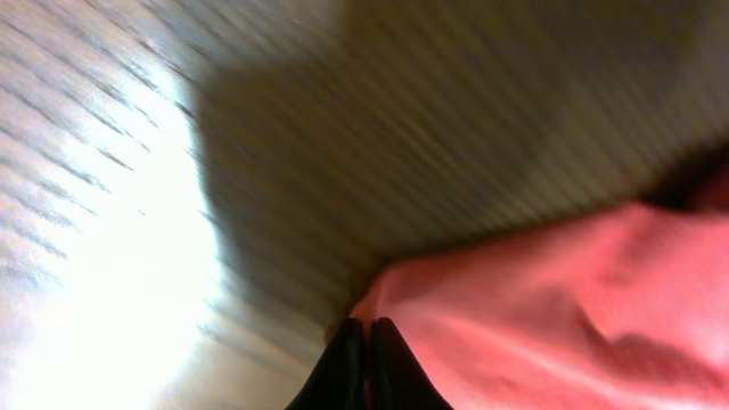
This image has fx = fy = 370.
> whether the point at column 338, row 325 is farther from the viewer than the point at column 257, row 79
yep
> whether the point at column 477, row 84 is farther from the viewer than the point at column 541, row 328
nope
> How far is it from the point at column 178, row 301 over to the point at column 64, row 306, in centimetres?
2.6 centimetres
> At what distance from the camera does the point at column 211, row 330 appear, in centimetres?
10.2 centimetres
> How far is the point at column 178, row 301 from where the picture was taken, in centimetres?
9.5 centimetres
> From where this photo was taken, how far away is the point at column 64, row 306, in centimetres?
9.0 centimetres
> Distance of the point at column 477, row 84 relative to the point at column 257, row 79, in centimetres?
4.7 centimetres
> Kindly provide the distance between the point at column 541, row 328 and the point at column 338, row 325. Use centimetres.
6.0 centimetres
